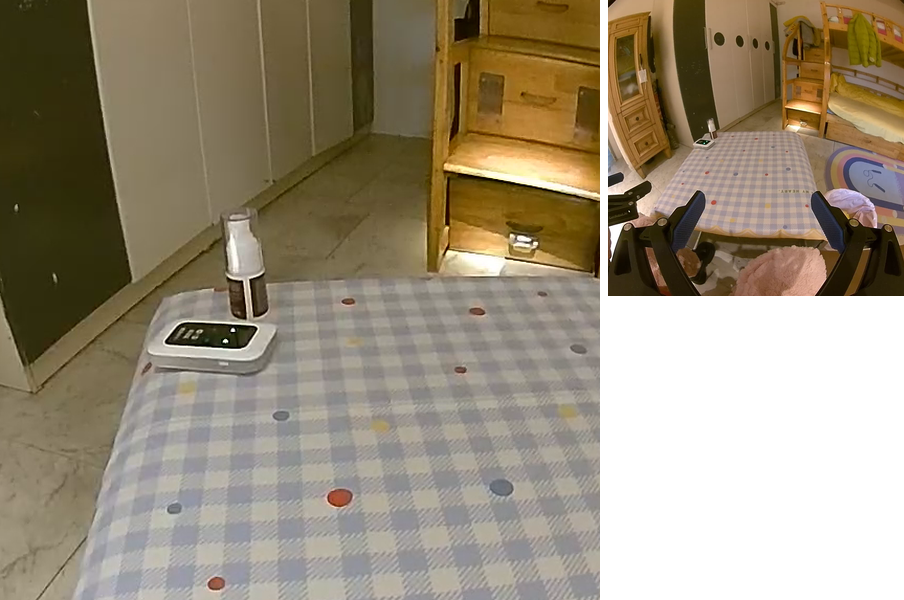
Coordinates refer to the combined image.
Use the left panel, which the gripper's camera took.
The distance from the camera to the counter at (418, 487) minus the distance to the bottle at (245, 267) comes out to -17.1 centimeters.
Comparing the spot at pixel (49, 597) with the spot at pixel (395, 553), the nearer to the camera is the spot at pixel (395, 553).
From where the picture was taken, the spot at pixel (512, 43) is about 173.8 centimeters away.
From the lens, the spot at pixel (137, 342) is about 138.2 centimeters away.
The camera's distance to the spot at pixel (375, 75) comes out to 282.4 centimeters.
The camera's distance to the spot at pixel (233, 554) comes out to 32.5 centimeters.
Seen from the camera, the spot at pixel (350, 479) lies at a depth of 37.4 centimeters.
